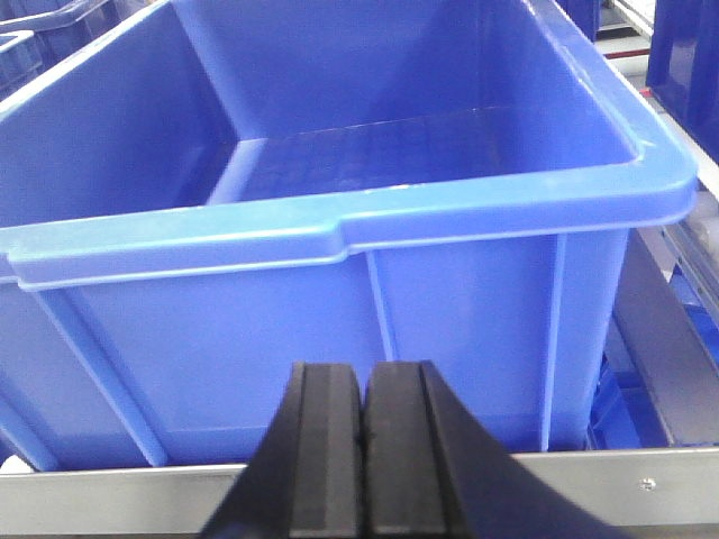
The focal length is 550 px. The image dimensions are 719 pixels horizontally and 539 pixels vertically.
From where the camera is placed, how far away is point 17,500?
1.038ft

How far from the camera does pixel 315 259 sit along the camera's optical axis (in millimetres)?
196

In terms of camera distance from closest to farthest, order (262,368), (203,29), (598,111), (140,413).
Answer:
(598,111) < (262,368) < (140,413) < (203,29)

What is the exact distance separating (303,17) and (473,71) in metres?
0.19

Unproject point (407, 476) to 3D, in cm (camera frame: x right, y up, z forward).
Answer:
(0.7, -3.3, 8.2)

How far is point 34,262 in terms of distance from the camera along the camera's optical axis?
0.21m

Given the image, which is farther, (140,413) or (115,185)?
(115,185)

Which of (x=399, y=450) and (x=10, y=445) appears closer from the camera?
(x=399, y=450)

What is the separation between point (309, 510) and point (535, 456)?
0.771 feet

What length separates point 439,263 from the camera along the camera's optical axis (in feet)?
0.68

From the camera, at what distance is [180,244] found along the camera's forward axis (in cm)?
19.7

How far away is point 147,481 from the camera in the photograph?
298 mm

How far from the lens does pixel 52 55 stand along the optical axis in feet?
2.10

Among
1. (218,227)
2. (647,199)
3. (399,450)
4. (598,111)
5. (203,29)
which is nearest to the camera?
(399,450)

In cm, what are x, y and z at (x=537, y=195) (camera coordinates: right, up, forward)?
(5.8, 1.8, 18.1)

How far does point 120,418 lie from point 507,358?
0.18 meters

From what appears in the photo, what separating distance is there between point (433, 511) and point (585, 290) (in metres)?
0.16

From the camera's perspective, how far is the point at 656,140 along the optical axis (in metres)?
0.19

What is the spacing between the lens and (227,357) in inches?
9.74

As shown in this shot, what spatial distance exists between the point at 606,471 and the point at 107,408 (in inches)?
9.66

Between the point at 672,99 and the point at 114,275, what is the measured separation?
564 millimetres

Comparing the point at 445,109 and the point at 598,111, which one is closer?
the point at 598,111

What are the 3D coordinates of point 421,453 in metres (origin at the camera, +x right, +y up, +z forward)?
(0.010, -0.031, 0.086)
